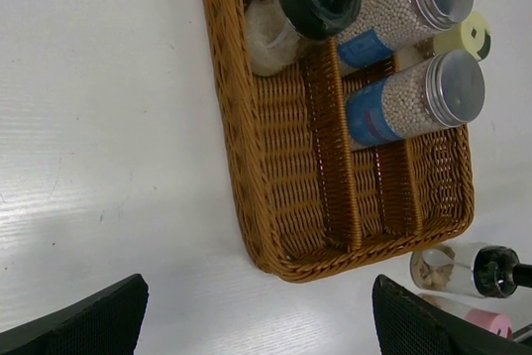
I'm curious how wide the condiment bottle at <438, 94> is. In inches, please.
2.1 in
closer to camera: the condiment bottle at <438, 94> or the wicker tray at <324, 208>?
the condiment bottle
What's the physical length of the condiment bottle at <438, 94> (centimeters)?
12.0 cm
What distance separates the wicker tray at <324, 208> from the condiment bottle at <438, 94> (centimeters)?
16.4 cm
